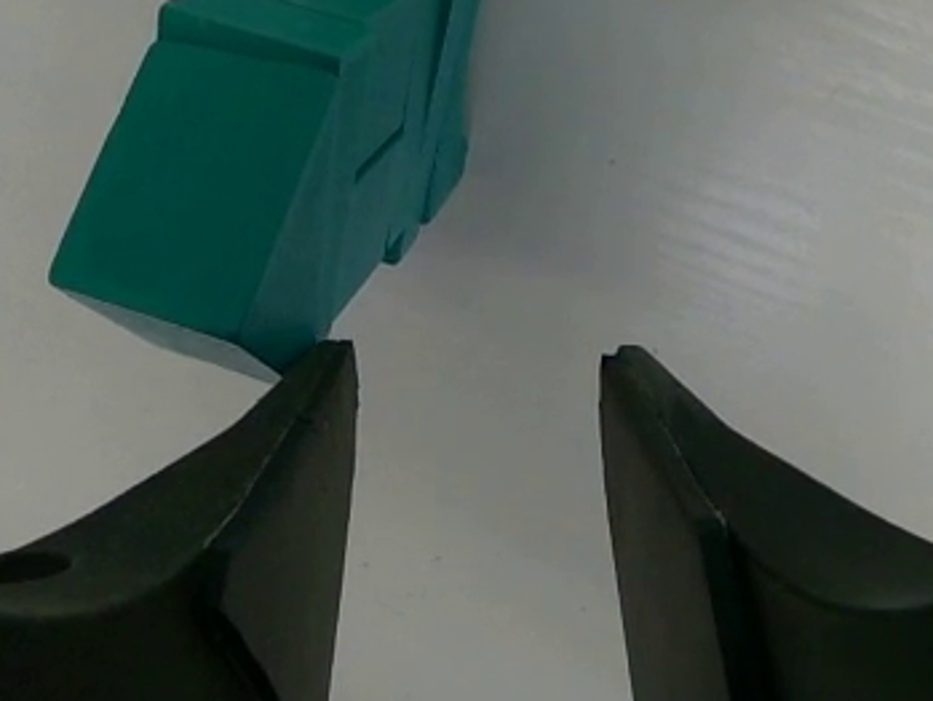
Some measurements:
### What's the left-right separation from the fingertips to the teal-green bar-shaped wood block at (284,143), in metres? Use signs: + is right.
-0.023

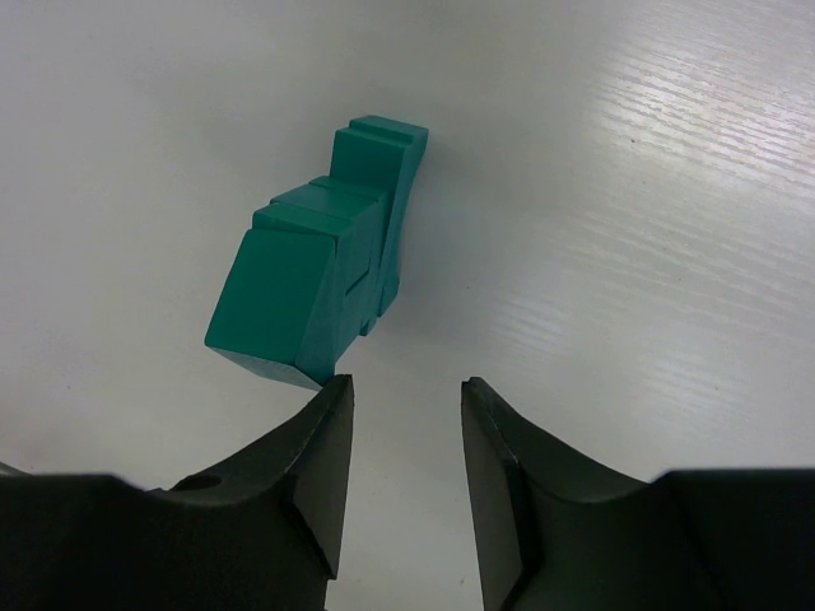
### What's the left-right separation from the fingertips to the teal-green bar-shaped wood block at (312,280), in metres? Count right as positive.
-0.023

